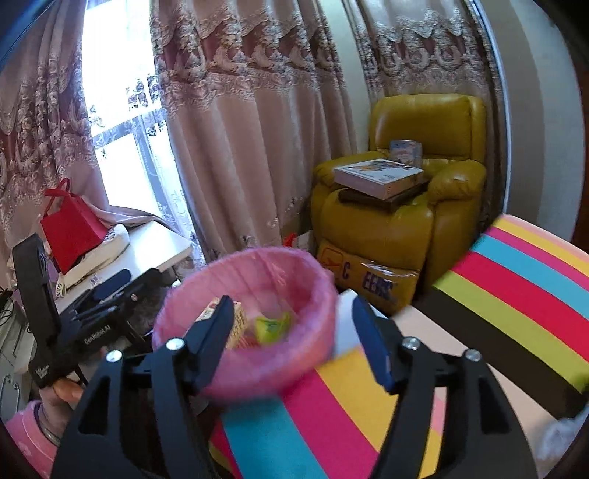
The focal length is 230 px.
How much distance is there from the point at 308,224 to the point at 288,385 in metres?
1.32

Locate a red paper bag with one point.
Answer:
[72,228]

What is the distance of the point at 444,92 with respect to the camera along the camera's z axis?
105.5cm

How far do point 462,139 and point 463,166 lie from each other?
1.166ft

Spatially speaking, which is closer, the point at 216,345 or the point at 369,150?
the point at 216,345

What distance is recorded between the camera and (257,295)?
0.38m

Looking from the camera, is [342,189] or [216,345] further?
[342,189]

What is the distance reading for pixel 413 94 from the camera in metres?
1.26

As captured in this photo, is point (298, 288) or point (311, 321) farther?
point (298, 288)

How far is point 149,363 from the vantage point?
0.07m

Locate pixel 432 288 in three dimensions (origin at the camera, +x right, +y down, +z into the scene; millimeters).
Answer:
(176, 58, 248)

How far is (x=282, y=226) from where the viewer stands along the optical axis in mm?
1355

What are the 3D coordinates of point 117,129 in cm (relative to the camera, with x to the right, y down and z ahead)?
(-90.0, -57.9, 78.8)

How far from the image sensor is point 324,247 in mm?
1206

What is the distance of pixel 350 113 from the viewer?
1310 mm

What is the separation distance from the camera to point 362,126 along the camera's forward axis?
4.790 feet

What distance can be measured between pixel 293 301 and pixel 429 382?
0.30 metres

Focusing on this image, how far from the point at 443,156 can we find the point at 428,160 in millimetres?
104
